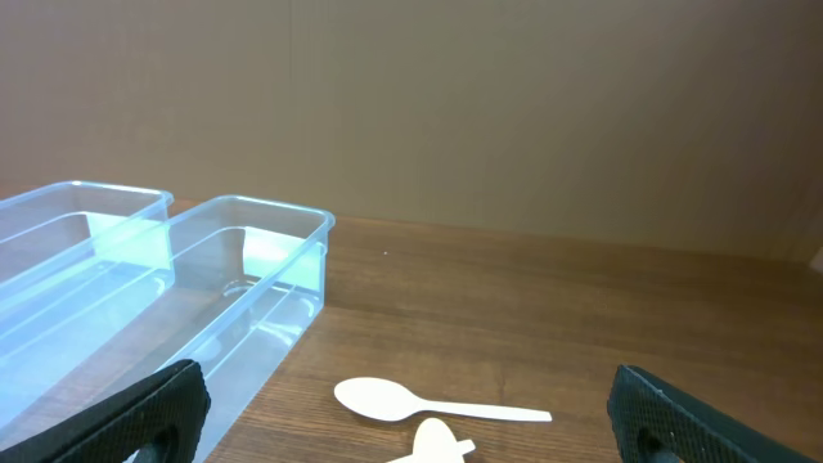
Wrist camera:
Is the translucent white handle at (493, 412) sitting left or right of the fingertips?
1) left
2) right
2)

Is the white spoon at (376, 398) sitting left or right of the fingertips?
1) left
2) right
1)

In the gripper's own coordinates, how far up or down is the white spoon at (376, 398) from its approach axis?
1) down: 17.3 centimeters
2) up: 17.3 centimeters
1)

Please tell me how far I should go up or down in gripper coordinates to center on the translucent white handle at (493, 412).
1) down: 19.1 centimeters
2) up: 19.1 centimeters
1)

